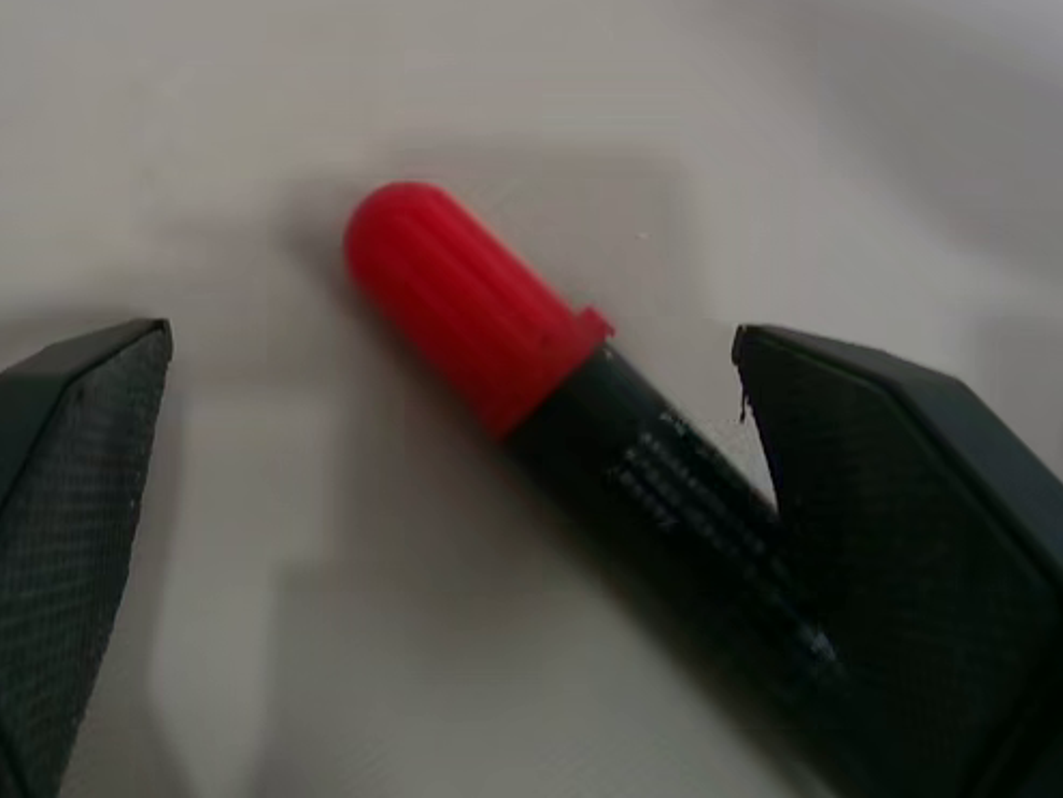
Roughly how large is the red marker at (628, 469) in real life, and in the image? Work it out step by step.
Physical size ≈ 7.5 cm
Edges: (379, 192), (849, 716)
Apparent size = √((849 − 379)² + (716 − 192)²) = 704 px
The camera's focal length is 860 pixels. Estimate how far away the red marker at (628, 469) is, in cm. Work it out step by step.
Distance = focal length × physical size / apparent size = 860 × 7.5 / 704 = 9.2 cm
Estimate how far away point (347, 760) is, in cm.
8.8
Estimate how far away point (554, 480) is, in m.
0.10
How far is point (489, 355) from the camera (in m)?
0.10
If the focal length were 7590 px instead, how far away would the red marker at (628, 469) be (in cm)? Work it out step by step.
Distance = focal length × physical size / apparent size = 7590 × 7.5 / 704 = 80.9 cm
